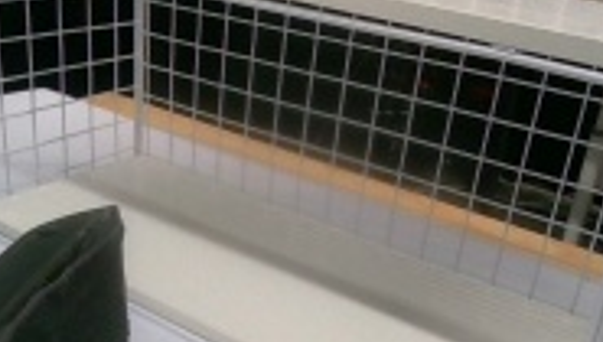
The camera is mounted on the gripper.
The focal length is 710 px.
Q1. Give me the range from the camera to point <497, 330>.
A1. 40.1 centimetres

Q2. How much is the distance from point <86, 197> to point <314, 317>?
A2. 21.1 centimetres

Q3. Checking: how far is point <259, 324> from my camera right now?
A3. 38.7 centimetres

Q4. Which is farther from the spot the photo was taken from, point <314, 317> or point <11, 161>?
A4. point <11, 161>

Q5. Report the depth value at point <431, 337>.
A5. 38.9 centimetres

